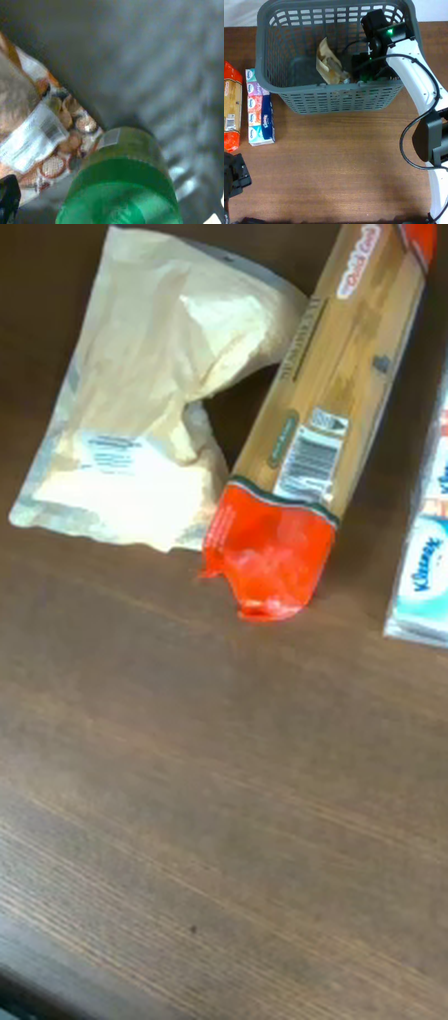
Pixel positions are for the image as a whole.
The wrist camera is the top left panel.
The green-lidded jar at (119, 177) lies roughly 0.6 cm from the fingertips.
